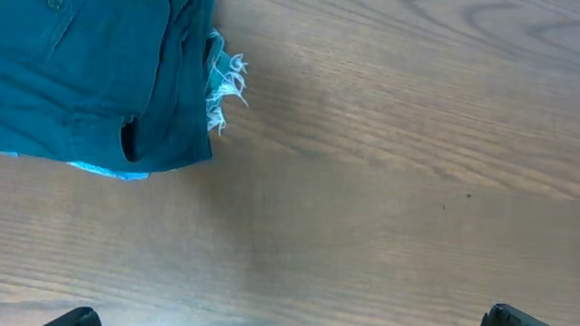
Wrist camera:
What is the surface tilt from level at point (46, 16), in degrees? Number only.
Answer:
2
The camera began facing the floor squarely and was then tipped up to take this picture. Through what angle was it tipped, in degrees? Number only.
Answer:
21
